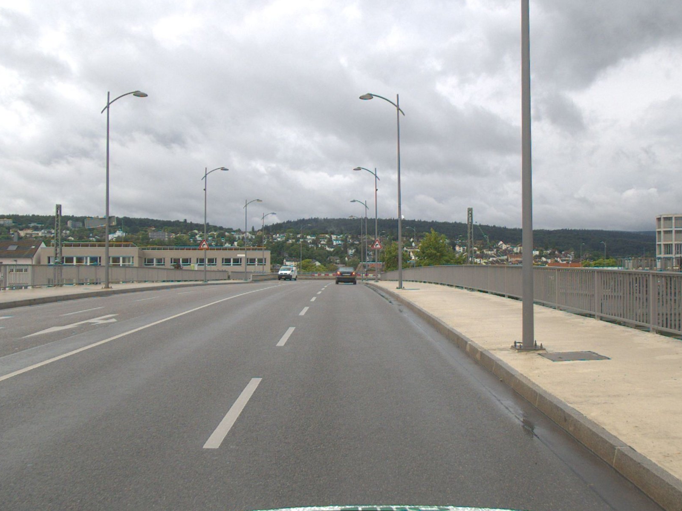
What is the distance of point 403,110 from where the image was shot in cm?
3161

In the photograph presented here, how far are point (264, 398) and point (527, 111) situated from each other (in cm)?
537

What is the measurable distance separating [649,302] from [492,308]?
6264 millimetres

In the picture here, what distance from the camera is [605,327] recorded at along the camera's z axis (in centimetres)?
1280

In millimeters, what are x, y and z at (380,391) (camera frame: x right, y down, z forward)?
(469, 1531, 8125)

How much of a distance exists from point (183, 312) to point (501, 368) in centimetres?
1047

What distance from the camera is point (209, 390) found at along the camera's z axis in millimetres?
8115

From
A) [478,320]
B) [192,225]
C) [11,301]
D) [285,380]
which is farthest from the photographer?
[192,225]

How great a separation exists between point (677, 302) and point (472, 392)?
14.3 ft

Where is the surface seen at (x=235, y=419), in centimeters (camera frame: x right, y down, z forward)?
(-101, 149, 661)

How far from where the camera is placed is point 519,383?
7956mm

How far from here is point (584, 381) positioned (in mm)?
7804

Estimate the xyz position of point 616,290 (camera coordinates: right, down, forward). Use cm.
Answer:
(515, 62, 1272)

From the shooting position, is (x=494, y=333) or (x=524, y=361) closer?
(x=524, y=361)

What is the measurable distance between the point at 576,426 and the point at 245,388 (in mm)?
3831

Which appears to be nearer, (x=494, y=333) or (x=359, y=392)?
(x=359, y=392)

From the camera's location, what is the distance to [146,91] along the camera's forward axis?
31706mm

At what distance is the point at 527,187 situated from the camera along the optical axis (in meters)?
9.72

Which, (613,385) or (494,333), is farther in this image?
(494,333)

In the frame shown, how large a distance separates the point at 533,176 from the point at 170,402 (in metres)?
5.82

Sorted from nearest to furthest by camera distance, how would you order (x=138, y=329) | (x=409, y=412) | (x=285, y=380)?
(x=409, y=412), (x=285, y=380), (x=138, y=329)

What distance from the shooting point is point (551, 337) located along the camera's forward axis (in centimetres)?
1145

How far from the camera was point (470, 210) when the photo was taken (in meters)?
70.9
